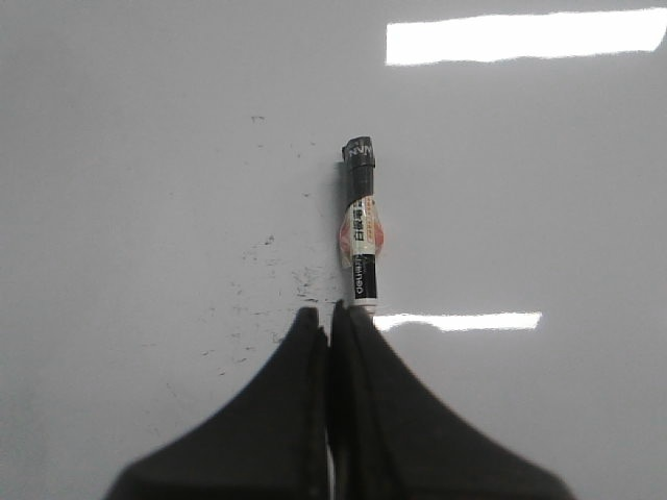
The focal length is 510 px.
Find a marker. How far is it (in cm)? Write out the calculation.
Pixel: (362, 234)
Edges: (342, 226), (379, 226)
Size in the image = 379 − 342 = 37 px
Real size ≈ 2.5 cm
Depth = focal length × real size ÷ size in the image = 510 × 2.5 ÷ 37 = 34.5 cm
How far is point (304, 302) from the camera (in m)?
0.342
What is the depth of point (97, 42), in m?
0.385
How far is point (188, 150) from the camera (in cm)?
36.6
